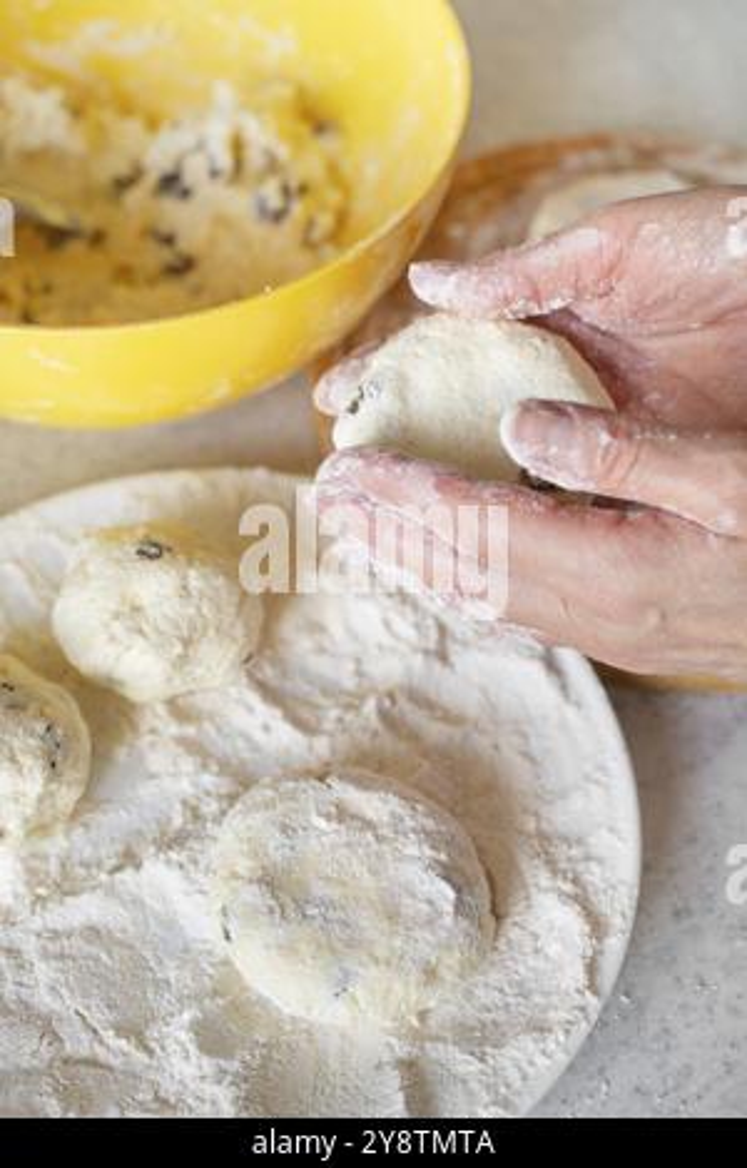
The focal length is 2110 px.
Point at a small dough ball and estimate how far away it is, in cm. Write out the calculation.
Position in the image: (349, 900)
Edge pixels: (220, 845), (486, 952)
Size in pixels = √((486 − 220)² + (952 − 845)²) = 287 px
Actual size ≈ 6.3 cm
Distance = focal length × actual size / size in pixels = 2110 × 6.3 / 287 = 46.3 cm
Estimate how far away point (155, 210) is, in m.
0.577
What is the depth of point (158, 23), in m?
0.587
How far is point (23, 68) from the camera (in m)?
0.581
